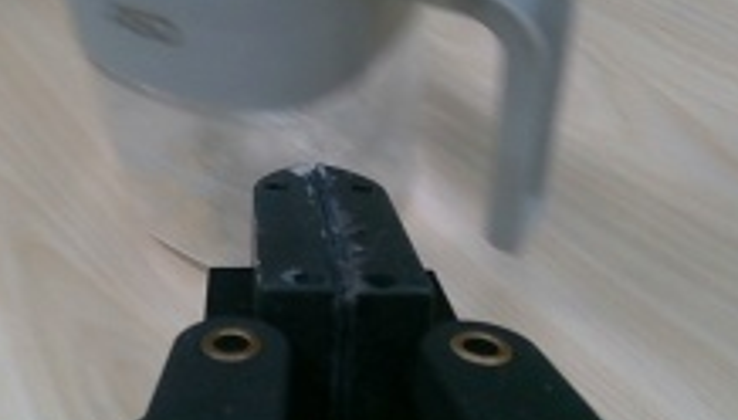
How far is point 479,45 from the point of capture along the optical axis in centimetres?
26.9

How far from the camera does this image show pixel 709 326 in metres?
0.201

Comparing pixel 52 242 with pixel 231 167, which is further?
pixel 52 242

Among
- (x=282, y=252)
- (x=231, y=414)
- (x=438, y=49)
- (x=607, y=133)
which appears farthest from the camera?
(x=438, y=49)

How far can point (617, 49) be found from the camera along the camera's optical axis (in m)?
0.269

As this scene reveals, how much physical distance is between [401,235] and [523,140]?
6.9cm

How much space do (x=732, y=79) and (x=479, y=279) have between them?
12.0cm

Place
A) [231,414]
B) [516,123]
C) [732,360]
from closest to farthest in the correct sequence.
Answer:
[231,414], [516,123], [732,360]

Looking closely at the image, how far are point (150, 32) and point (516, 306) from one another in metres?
0.118

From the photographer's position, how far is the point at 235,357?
0.070 meters

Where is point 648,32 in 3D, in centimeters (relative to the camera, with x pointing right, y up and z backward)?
(9.6, 6.3, -27.6)

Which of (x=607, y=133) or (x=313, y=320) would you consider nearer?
(x=313, y=320)

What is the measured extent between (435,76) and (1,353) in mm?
164

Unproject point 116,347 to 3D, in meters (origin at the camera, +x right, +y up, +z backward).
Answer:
(-0.066, -0.036, -0.186)

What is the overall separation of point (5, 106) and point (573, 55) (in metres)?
0.200

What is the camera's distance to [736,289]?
0.208 meters

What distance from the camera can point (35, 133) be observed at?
0.234m

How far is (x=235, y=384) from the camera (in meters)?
0.066

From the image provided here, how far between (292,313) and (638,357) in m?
0.137

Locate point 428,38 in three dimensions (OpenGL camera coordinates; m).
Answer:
(0.020, 0.062, -0.271)

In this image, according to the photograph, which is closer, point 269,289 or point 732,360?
point 269,289

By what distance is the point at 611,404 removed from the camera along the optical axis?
186 mm

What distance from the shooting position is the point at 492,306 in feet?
0.658
